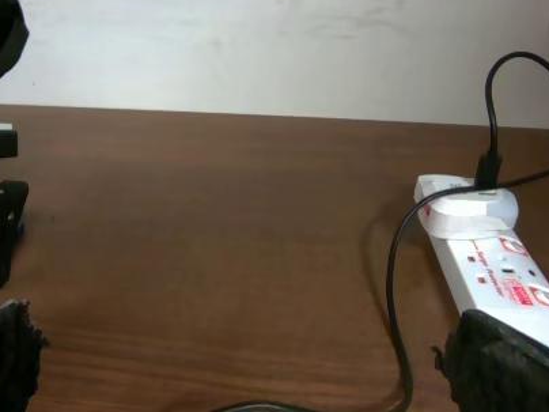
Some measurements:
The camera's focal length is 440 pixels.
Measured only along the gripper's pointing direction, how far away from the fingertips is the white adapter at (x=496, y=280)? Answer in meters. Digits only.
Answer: 0.176
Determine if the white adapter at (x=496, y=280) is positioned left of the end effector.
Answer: nope
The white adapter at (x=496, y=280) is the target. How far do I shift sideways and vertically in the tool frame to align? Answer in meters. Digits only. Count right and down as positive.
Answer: 0.175, 0.130
